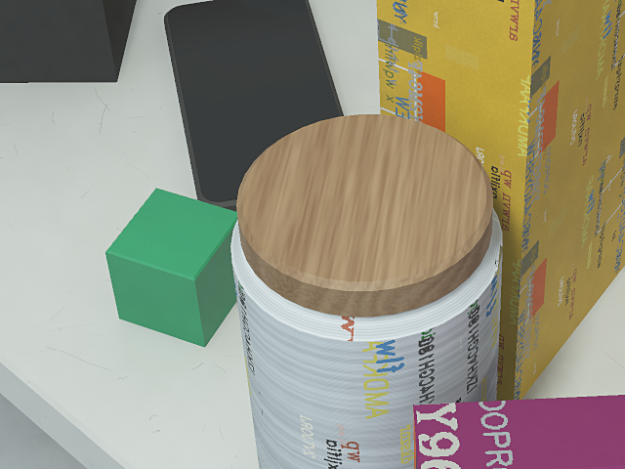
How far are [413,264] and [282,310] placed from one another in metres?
0.043

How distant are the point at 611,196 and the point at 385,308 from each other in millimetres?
161

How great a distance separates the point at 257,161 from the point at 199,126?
0.213 meters

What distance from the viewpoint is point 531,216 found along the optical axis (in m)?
0.522

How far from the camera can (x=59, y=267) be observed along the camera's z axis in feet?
2.148

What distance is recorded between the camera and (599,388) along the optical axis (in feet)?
1.944

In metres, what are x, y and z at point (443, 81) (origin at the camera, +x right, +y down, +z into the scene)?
(0.042, -0.049, 0.499)

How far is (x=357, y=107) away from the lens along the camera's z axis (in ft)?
2.354

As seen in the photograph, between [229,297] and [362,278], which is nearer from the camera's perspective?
[362,278]

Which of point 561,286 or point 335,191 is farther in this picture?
point 561,286

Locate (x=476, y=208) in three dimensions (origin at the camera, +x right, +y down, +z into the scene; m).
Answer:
(0.049, -0.008, 0.472)

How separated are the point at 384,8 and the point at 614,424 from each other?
147 mm

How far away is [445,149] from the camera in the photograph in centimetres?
49.2

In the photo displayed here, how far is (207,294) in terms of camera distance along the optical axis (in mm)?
605

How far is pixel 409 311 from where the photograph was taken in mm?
465

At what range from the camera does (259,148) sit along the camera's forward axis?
0.689 meters

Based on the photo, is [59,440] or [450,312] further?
[59,440]

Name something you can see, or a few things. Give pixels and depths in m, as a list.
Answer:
- phone [244, 84]: 0.721 m
- jar [363, 288]: 0.453 m
